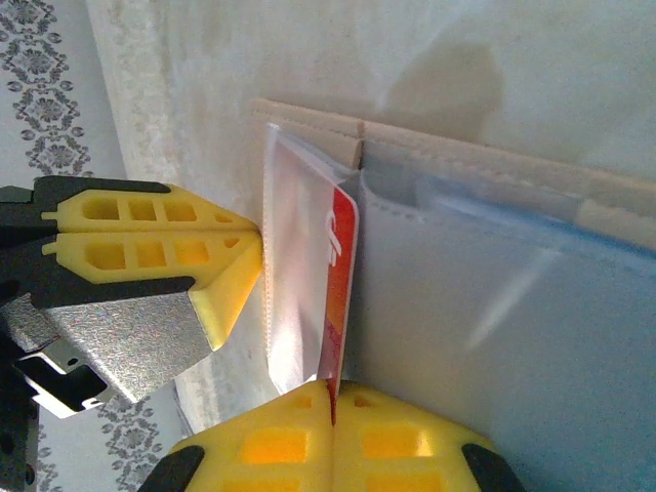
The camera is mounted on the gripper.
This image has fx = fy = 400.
distance from the spot at pixel <373, 155> to the red credit card @ <343, 267> is roughly 25 mm
The spot at pixel <532, 349> has a depth from the camera of 62 mm.
By my estimate, the red credit card @ <343, 267> is 90 mm from the camera.
From the viewpoint of this photo, the spot at pixel <113, 85> is 429 mm away.
The camera is separated from the spot at pixel <319, 141> by 102 mm.
In this photo, of the spot at pixel <340, 204> and the spot at pixel <311, 461>, the more distant one is the spot at pixel <340, 204>.
From the camera's viewpoint, the farther of the spot at pixel <216, 95> and the spot at pixel <373, 155> is the spot at pixel <216, 95>.
The straight-line distance between the spot at pixel <532, 349> and the spot at pixel <311, 461> is 38 mm.
